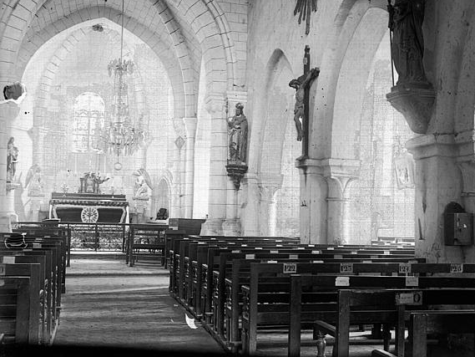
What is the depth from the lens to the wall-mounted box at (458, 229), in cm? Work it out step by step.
Edges: (458, 212), (458, 246)
Real size parallel to the image plane ≈ 32.4 cm
Size in the image = 246 − 212 = 34 px
Focal length ≈ 720 px
Distance = focal length × real size ÷ size in the image = 720 × 32.4 ÷ 34 = 686.1 cm
